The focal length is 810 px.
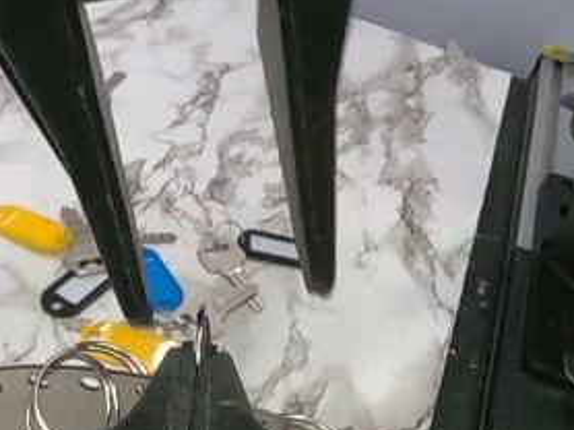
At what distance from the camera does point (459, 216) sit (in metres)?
0.535

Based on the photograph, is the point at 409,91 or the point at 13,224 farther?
the point at 409,91

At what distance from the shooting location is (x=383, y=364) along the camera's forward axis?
418 mm

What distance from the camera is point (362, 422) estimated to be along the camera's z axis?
386 mm

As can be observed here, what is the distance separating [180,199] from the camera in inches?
18.81

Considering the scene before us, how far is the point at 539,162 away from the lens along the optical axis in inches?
24.12

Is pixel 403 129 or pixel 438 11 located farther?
pixel 438 11

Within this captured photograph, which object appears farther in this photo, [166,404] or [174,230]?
[174,230]

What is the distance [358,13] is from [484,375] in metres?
0.441

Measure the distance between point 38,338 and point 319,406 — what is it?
13.8 cm

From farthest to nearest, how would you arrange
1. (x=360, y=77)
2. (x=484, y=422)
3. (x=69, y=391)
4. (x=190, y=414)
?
(x=360, y=77)
(x=484, y=422)
(x=69, y=391)
(x=190, y=414)

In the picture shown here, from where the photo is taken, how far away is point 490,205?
555 millimetres

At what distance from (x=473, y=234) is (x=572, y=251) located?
0.062m

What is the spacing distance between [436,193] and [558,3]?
11.06 inches

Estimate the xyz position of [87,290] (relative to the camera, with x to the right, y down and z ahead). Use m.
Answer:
(-0.101, 0.038, 0.402)

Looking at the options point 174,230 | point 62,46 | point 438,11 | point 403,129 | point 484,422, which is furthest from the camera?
point 438,11

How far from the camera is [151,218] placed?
45.9 centimetres

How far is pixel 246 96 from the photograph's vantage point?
0.582 m

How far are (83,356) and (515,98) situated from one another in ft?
1.479

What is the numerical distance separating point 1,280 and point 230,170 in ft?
0.554

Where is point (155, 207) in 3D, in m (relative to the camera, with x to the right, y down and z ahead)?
(-0.076, -0.004, 0.466)

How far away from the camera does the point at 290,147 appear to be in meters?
0.157

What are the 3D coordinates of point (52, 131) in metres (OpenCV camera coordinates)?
(-0.041, -0.015, 0.142)
